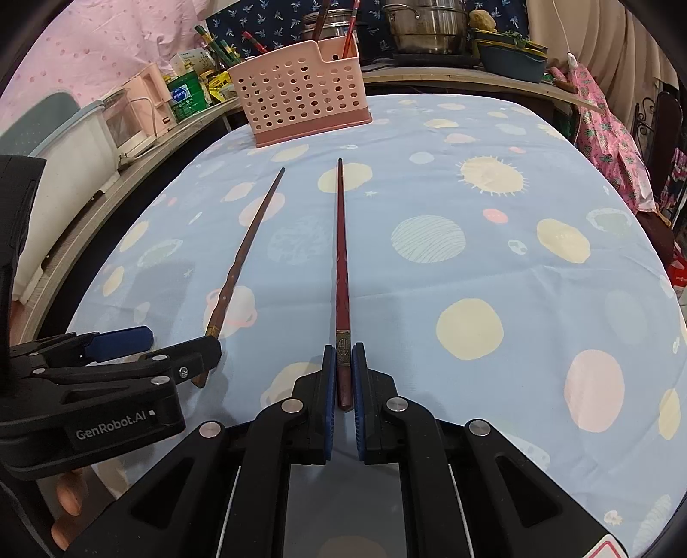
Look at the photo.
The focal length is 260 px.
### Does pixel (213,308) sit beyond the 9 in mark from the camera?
No

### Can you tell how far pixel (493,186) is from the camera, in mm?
The depth is 189 mm.

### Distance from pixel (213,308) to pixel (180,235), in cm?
Approximately 13.9 cm.

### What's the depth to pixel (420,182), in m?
It's roughly 0.209 m from the lens.

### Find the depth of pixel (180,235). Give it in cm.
About 24.8 cm from the camera.

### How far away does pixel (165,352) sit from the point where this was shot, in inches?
Roughly 4.0 in from the viewpoint.

